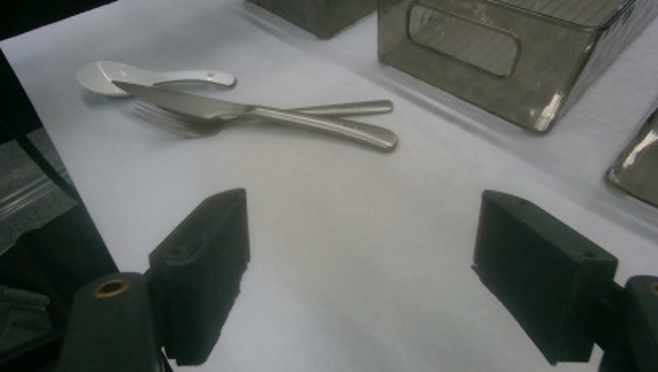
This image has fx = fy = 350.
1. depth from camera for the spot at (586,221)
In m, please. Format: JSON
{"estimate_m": 0.195}
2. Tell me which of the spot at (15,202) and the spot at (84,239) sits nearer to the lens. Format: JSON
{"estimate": "spot at (84,239)"}
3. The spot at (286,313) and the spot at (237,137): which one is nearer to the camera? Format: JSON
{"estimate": "spot at (286,313)"}
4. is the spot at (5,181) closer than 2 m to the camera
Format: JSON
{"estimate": true}
